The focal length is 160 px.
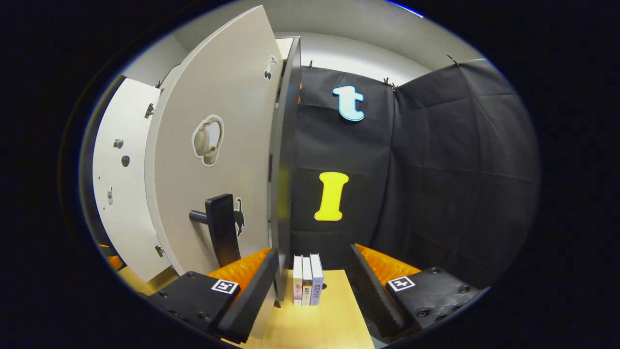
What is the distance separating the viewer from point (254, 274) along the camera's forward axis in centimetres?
8.5

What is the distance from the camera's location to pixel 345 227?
85.9 cm

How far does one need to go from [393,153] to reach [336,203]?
0.48 meters

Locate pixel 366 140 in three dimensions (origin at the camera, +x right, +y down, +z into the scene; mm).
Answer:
(326, -247, 830)

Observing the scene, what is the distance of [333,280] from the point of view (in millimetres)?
621

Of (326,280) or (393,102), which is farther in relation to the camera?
(393,102)

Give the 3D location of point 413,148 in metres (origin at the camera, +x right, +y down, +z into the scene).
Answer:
(0.551, -0.184, 0.675)

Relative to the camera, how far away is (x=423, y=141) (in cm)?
60.7

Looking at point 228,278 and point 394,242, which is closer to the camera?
point 228,278

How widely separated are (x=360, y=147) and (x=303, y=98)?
452mm

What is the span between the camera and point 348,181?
0.84m

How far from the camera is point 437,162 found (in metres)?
0.52

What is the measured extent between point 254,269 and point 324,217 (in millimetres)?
774

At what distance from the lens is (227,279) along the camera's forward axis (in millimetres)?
70

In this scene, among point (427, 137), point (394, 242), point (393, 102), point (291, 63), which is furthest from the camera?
point (393, 102)

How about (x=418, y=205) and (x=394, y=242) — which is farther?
(x=394, y=242)

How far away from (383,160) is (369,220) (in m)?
0.42

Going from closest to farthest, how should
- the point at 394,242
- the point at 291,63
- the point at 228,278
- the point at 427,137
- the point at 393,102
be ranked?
the point at 228,278
the point at 291,63
the point at 427,137
the point at 394,242
the point at 393,102

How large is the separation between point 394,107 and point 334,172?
660mm

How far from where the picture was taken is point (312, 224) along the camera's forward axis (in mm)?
831

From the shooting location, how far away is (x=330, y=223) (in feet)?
2.77

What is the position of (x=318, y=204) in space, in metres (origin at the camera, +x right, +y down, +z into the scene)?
(0.043, 0.161, 0.826)

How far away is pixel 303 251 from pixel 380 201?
0.58m
